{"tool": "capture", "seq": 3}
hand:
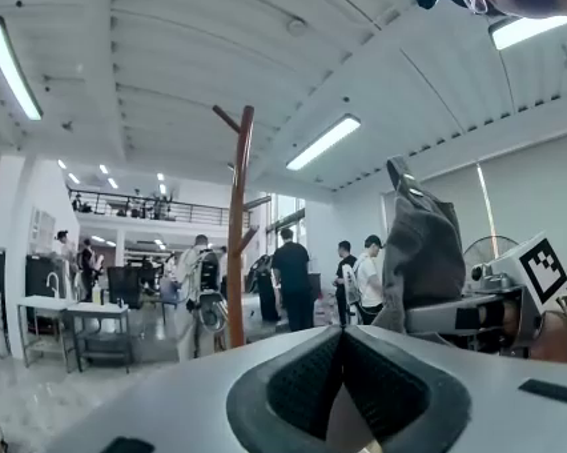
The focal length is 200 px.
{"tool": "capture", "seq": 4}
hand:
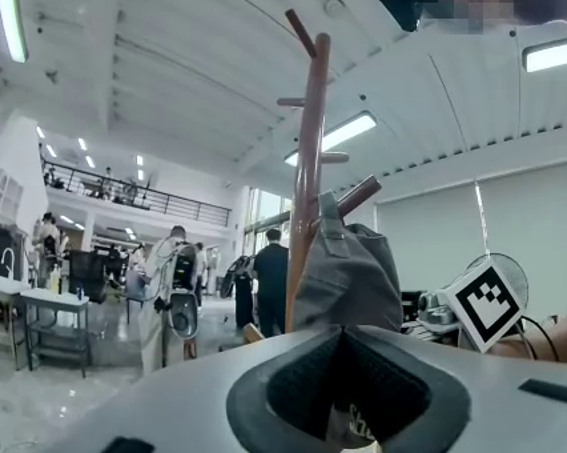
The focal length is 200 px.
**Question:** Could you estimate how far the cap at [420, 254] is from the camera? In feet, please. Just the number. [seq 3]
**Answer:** 0.5

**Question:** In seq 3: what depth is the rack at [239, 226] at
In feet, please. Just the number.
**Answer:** 1.6

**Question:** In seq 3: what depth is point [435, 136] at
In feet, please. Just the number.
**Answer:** 6.6

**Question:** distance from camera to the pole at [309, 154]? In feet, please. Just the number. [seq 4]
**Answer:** 0.9

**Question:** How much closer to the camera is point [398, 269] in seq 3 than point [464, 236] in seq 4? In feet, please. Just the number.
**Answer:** 6.1

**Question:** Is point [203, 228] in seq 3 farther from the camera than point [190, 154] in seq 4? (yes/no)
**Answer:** Yes.

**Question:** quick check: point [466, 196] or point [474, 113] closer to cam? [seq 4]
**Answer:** point [474, 113]

